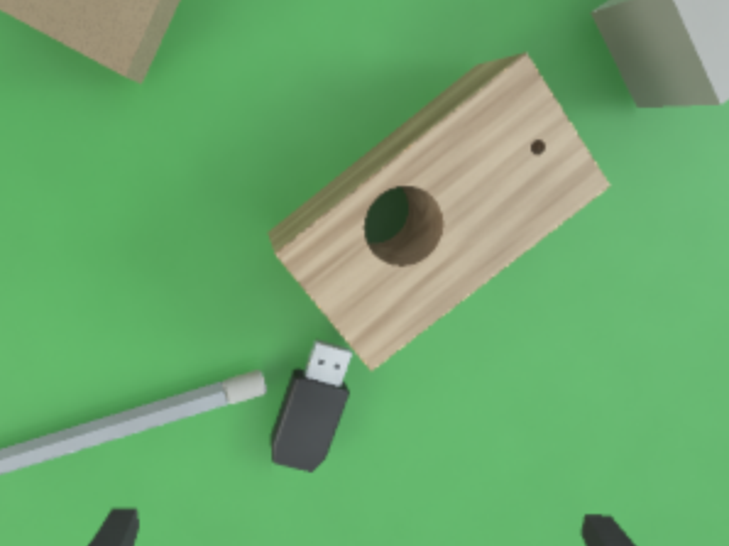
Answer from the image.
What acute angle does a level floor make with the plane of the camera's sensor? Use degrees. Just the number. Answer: 17
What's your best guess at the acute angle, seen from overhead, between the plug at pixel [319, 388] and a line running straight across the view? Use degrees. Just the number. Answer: 70
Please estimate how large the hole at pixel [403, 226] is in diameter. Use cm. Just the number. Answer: 2
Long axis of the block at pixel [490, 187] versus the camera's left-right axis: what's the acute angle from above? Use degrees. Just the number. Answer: 37
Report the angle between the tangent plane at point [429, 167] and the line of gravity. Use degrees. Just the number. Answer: 90
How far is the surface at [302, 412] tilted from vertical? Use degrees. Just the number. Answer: 89
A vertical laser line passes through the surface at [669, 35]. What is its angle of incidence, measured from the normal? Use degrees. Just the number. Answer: 90
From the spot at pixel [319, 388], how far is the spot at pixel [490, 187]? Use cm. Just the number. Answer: 8
